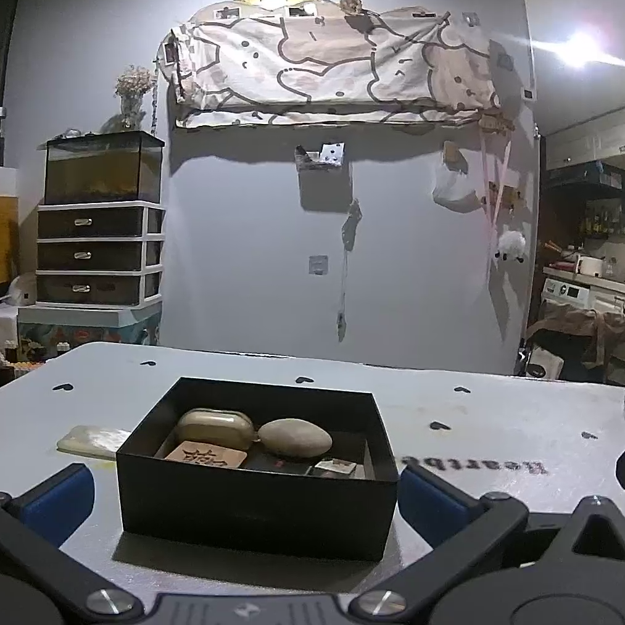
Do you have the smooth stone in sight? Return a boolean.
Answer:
True
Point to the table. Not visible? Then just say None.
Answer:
<494, 405>
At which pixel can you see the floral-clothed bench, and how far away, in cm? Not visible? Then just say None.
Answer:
None
